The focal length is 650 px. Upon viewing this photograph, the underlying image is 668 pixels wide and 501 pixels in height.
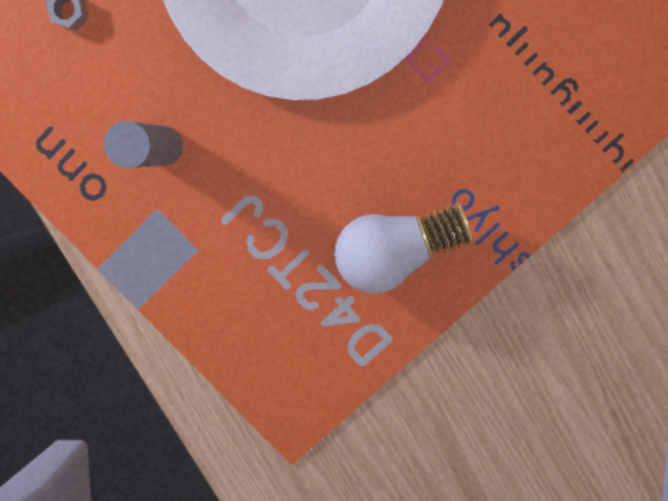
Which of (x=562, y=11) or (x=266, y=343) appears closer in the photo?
(x=562, y=11)

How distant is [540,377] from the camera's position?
0.409m

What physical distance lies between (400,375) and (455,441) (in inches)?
2.22

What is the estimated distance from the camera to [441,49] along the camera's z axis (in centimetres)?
38.0

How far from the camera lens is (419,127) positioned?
38.8 centimetres

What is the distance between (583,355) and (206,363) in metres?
0.235

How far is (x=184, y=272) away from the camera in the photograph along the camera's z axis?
0.408m

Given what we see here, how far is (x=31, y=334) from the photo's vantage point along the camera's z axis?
1132 millimetres

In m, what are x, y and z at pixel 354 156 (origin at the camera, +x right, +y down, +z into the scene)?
(0.012, -0.056, 0.392)

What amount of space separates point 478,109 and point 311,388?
200 millimetres

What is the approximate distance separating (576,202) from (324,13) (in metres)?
0.184

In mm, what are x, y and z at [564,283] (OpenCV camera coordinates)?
(140, 20, 400)

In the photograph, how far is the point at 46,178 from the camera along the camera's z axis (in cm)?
40.4

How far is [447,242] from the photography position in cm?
36.9

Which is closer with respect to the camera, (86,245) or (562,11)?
(562,11)

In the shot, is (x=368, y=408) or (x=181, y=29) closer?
(x=181, y=29)

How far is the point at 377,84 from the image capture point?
385 mm
